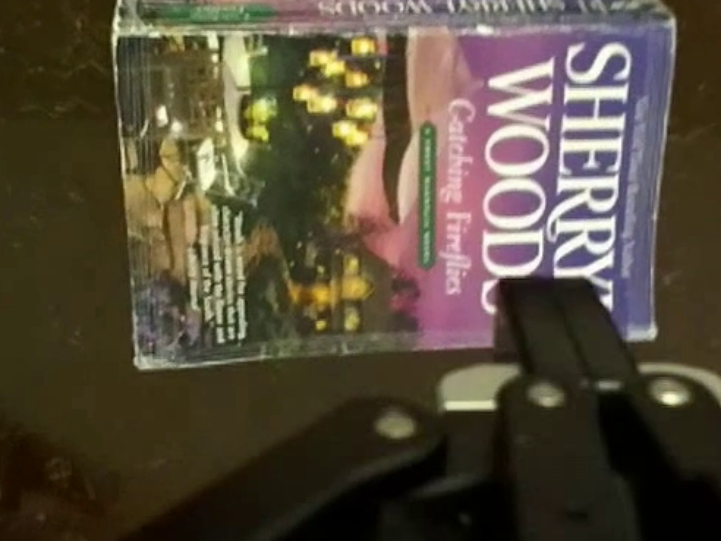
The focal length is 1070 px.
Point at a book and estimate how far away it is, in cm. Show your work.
Pixel: (394, 141)
Edges: (124, 181), (660, 168)
Size in the image = √((660 − 124)² + (181 − 168)²) = 536 px
Physical size ≈ 17.2 cm
Distance from the camera = focal length × physical size / size in the image = 1070 × 17.2 / 536 = 34.3 cm
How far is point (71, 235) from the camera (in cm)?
36.4
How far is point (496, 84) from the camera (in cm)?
32.9
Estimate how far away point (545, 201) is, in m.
0.346
